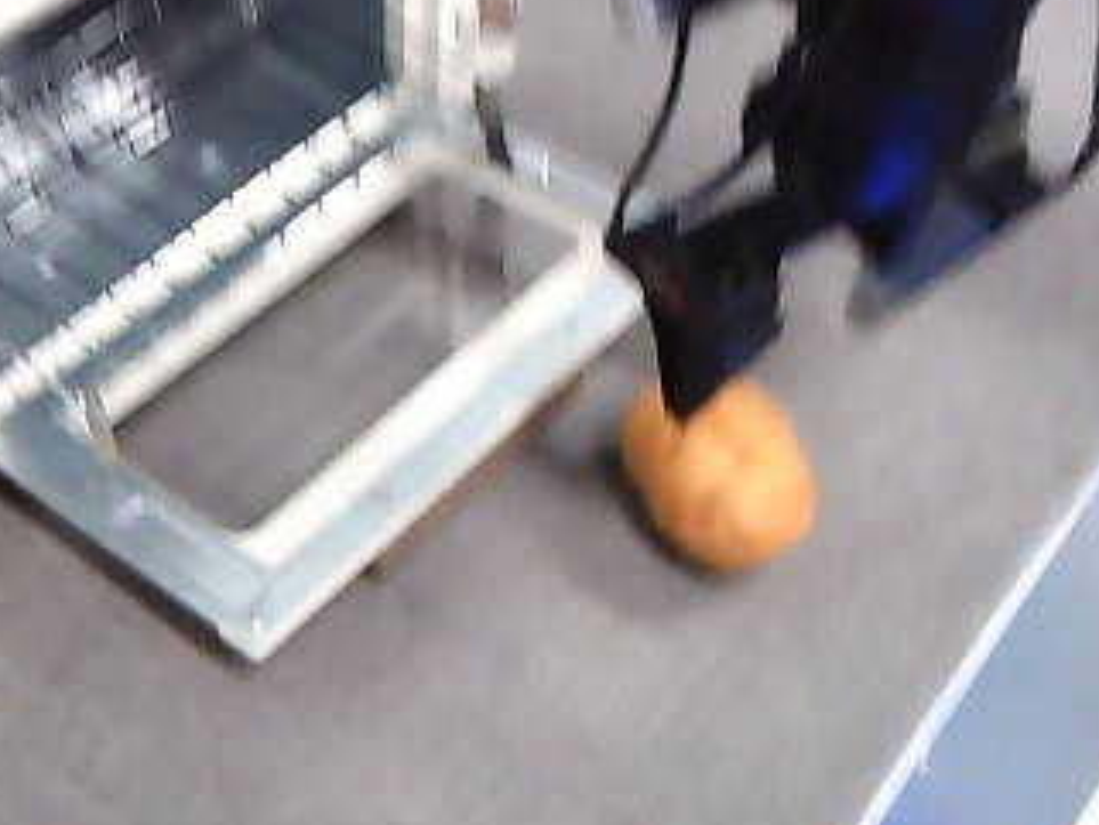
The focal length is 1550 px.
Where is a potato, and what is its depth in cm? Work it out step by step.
Pixel: (717, 474)
Endpoints: (640, 508), (796, 430)
Apparent size = √((796 − 640)² + (508 − 430)²) = 174 px
Physical size ≈ 6.9 cm
Depth = focal length × physical size / apparent size = 1550 × 6.9 / 174 = 61.5 cm
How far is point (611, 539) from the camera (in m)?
0.641
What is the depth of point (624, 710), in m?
0.595
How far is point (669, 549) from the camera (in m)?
0.638
